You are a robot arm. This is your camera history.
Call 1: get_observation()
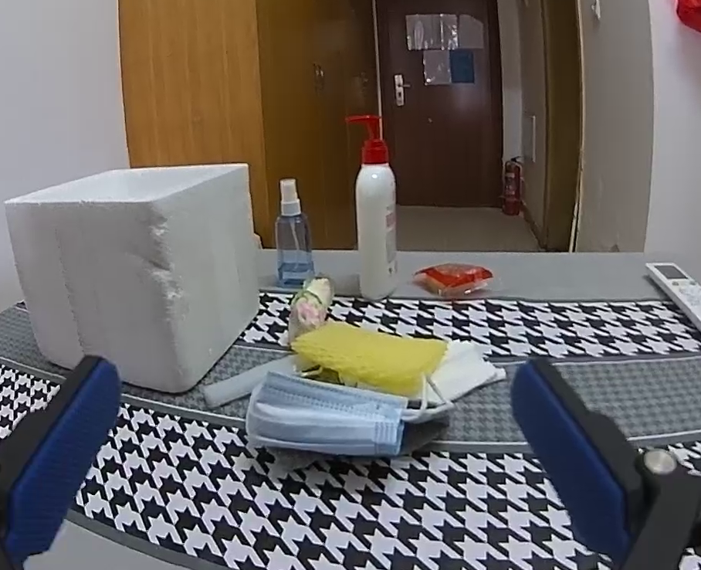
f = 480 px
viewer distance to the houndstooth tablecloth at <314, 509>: 25.6 cm
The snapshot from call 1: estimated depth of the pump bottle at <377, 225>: 49.3 cm
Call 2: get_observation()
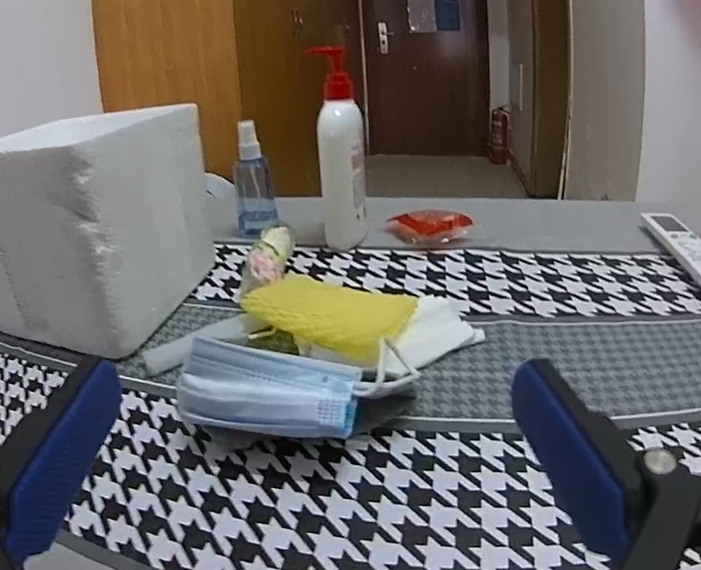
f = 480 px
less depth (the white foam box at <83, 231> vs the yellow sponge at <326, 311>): the white foam box
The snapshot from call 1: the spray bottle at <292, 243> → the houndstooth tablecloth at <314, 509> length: 35.2 cm
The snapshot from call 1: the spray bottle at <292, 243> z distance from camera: 55.4 cm
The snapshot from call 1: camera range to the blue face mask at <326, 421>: 26.3 cm
